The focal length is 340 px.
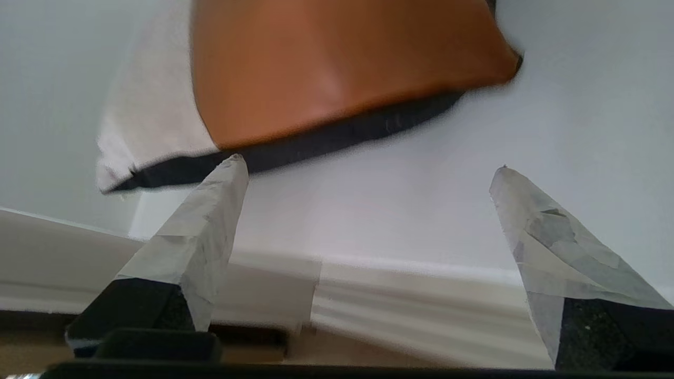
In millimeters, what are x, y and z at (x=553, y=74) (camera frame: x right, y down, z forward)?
(113, -62, 180)

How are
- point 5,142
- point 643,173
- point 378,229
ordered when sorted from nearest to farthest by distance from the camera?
point 643,173, point 378,229, point 5,142

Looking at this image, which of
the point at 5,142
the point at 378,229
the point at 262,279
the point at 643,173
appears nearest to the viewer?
the point at 643,173

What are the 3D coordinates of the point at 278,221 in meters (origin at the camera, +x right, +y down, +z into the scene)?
(-0.052, 0.026, 0.287)

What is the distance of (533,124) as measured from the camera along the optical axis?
0.179 metres

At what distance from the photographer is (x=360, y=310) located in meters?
0.712

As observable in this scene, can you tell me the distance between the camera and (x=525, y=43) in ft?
0.641

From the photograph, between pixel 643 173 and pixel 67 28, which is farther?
pixel 67 28

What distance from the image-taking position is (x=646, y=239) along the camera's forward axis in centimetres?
13.6

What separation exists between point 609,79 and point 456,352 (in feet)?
1.725

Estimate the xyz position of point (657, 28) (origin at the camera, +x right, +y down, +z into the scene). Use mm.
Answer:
(147, -76, 158)

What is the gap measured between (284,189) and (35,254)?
1.247 feet

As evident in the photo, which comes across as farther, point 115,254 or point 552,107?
point 115,254

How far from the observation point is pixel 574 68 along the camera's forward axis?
0.174 meters

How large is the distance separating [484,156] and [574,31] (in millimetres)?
80

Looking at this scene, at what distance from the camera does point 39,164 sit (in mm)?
433

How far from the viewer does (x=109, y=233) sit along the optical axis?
48.9cm

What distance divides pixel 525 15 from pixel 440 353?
21.75 inches

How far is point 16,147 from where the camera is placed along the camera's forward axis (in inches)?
16.43

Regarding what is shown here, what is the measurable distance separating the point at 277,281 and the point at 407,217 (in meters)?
0.576

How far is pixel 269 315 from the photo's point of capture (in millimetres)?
723

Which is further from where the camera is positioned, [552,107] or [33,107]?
[33,107]

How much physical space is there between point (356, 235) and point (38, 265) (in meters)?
0.459
